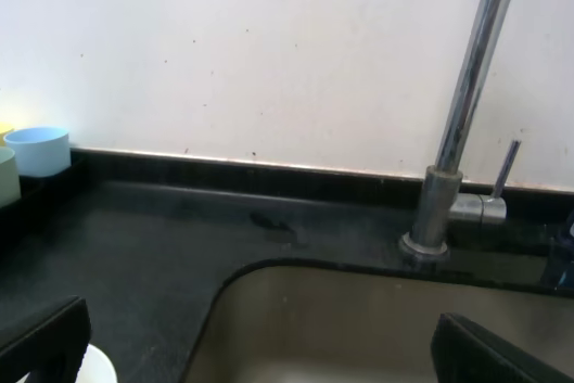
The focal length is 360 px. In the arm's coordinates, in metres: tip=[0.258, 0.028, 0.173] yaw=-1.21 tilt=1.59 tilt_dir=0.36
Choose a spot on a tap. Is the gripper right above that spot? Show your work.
Tap: at (463, 119)
Where the gripper would land: below the picture
Gap right in the picture: about 0.194 m
Gap up in the picture: about 0.273 m
Picture right, in the arm's axes = (cos(yaw), sin(yaw)) = (cos(-1.21), sin(-1.21)) = (0.353, -0.936)
Picture up, in the arm's axes = (-sin(yaw), cos(yaw)) = (0.936, 0.353)
Move = gap right * picture right + gap up * picture up = 0.194 * (0.353, -0.936) + 0.273 * (0.936, 0.353) = (0.324, -0.085) m
Target = tip + move = (0.258, 0.028) + (0.324, -0.085) = (0.582, -0.057) m
Distance to move = sqrt(0.324^2 + (-0.085)^2) = 0.335 m
Lined up (within 0.02 m)? 0.335 >= 0.02, so no
